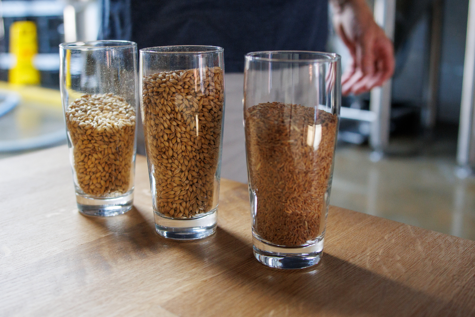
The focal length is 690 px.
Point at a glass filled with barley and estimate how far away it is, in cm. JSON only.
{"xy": [289, 152], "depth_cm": 48.4}
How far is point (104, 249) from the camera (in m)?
0.552
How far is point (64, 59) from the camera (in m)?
0.603
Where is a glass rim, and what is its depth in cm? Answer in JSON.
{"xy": [317, 59], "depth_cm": 49.7}
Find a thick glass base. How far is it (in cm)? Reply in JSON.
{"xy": [287, 254], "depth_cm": 51.4}
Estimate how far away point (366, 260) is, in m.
0.533
